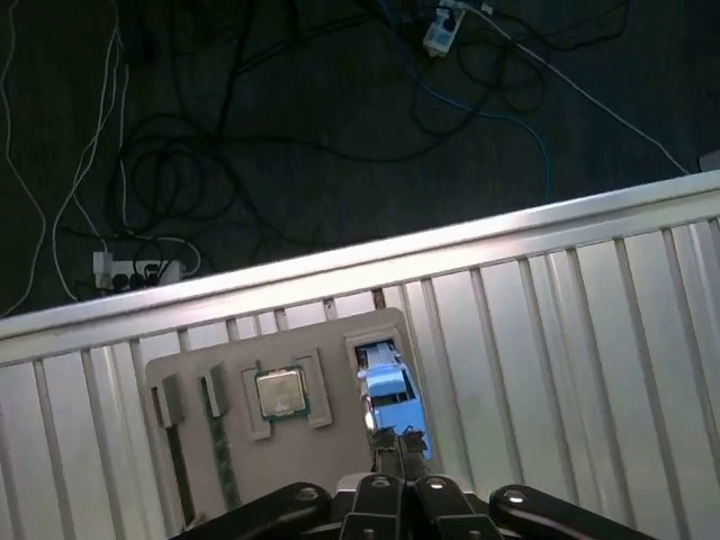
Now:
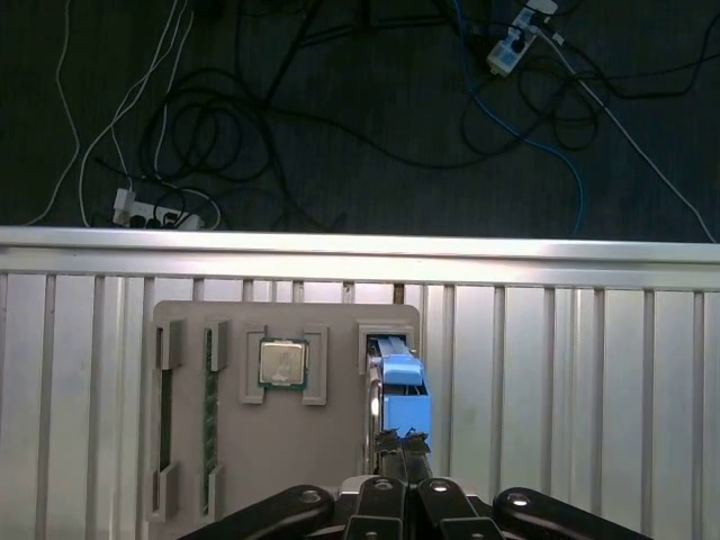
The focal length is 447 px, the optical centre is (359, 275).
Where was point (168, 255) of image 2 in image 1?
[147, 314]
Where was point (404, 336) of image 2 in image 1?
[391, 340]
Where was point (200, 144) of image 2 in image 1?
[164, 191]
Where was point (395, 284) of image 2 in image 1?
[373, 290]
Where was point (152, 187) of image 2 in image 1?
[127, 243]
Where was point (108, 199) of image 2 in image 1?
[86, 265]
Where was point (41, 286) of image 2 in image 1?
[29, 373]
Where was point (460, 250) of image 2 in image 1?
[428, 242]
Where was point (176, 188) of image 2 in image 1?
[150, 239]
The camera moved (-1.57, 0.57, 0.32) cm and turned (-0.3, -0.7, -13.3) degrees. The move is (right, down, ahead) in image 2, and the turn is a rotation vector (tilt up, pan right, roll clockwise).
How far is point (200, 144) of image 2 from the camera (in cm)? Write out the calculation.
In image 1: (164, 191)
Lens distortion: small
With the camera's turn undone = (164, 191) rotated by (0.3, 0.7, 13.3) degrees = (195, 147)
Shift in x = 195 - 200 = -5 px, too small to triangulate
Estimated depth ≈ 119.3 cm
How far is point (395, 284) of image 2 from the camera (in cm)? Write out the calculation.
In image 1: (373, 290)
Lens distortion: small
With the camera's turn undone = (373, 290) rotated by (0.3, 0.7, 13.3) degrees = (375, 291)
Shift in x = 375 - 395 = -20 px
Pixels from centre = 375 - 359 = 16 px
Depth = (focal length · move right - pixels from centre · move ahead) / shift = (447 · (-1.57) - 16 · 0.32) / (-20) = (-701.79 - 5.12) / (-20) = -706.91 / (-20) = 35.3 cm
